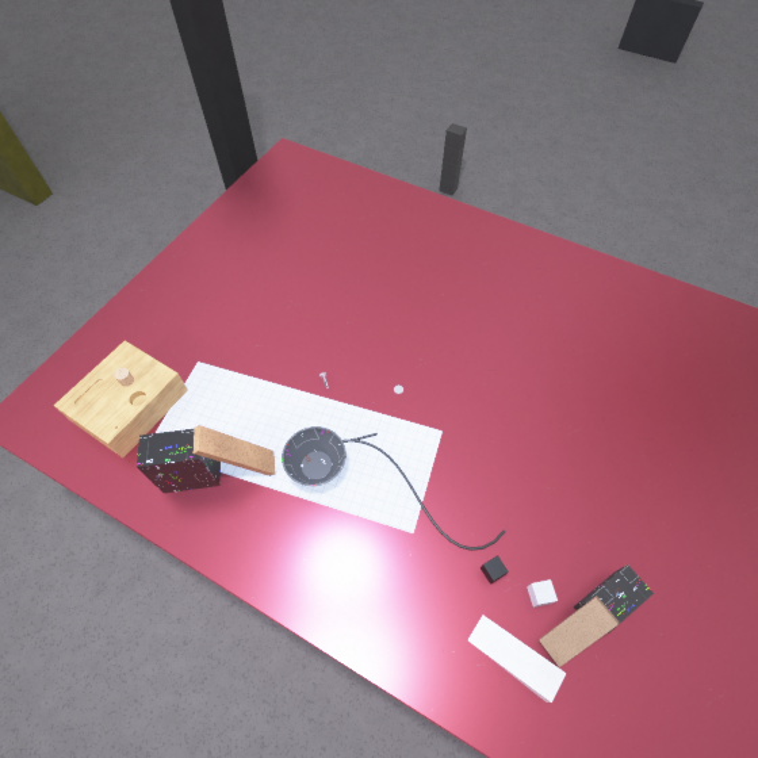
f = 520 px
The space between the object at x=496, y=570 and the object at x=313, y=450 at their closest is 29 centimetres.
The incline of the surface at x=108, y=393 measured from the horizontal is 0 degrees.
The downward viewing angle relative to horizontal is 58 degrees.
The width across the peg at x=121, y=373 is 3 centimetres.
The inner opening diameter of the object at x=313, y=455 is 11 centimetres.
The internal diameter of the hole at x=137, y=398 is 3 centimetres.
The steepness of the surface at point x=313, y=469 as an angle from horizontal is 1 degree.
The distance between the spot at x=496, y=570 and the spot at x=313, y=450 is 40 centimetres.
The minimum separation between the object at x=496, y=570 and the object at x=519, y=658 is 5 centimetres.
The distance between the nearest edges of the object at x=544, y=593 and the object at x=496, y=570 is 4 centimetres.
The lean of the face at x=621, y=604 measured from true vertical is 90 degrees.
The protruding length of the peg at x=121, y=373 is 3 centimetres.
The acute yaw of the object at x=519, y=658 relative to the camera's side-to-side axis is 37 degrees.
